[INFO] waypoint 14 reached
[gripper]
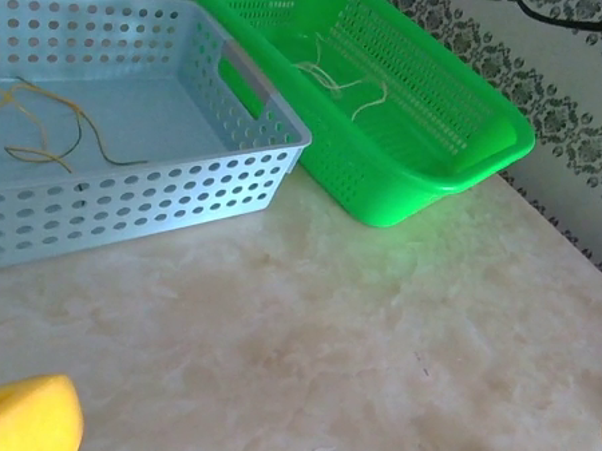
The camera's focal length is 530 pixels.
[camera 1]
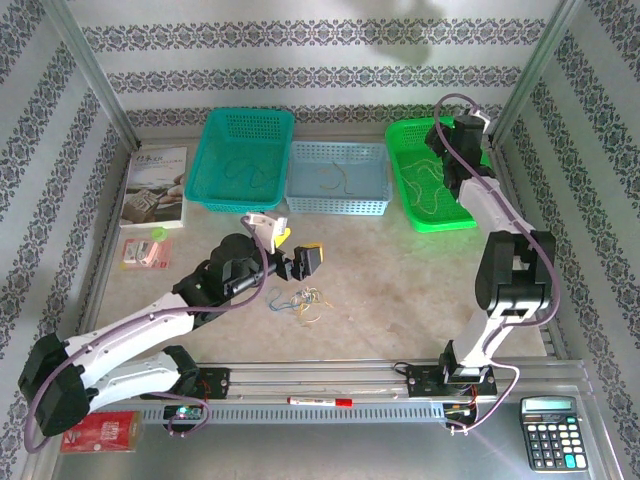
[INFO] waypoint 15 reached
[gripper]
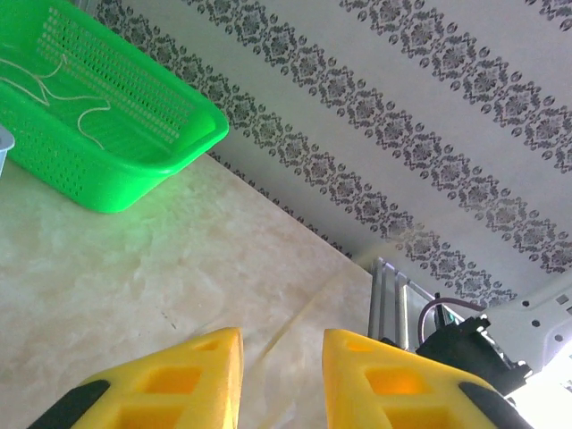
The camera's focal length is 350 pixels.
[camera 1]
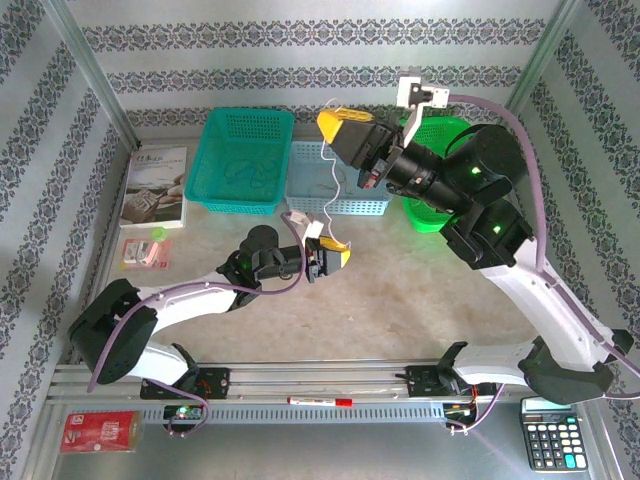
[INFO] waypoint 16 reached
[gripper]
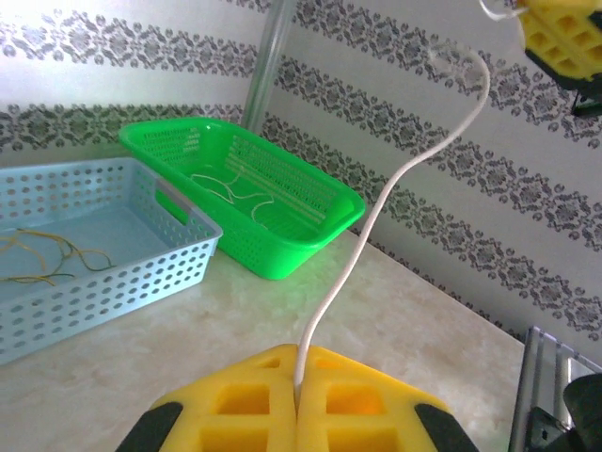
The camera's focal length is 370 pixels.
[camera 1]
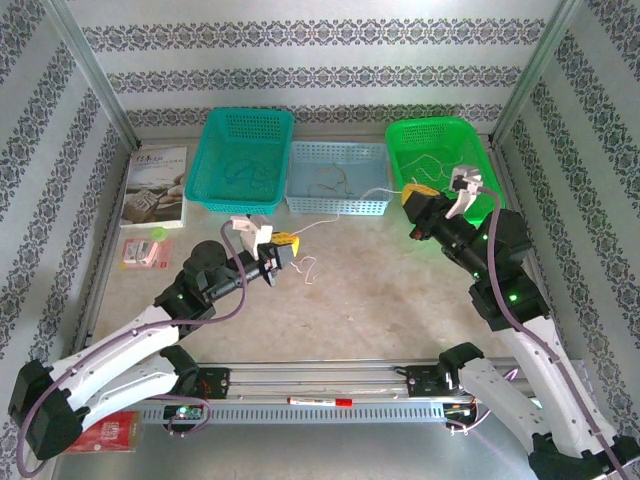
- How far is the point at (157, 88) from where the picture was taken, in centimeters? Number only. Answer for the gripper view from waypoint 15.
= 51
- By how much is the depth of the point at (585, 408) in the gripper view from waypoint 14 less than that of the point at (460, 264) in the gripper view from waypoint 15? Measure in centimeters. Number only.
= 21
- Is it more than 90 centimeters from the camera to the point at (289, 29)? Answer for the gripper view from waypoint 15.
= no
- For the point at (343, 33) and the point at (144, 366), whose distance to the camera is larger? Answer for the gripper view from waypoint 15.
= point at (343, 33)
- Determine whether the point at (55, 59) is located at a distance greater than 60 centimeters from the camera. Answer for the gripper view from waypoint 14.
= no
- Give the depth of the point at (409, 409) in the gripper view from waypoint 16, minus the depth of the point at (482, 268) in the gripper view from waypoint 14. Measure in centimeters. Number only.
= -46
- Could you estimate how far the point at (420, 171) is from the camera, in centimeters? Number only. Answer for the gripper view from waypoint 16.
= 71
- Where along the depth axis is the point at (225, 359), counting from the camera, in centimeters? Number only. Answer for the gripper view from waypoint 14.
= 35
